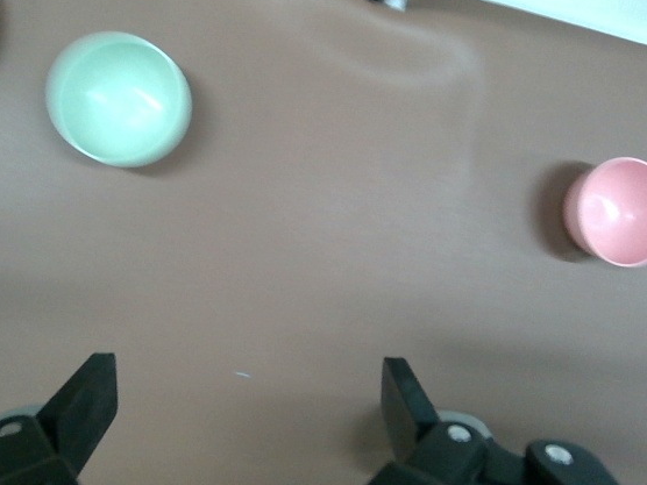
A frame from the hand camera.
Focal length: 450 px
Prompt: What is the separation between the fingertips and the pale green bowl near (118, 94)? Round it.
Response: 43 centimeters away.

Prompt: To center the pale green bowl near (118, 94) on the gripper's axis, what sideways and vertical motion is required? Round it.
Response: Move the gripper 17 centimeters to the left and 16 centimeters up.

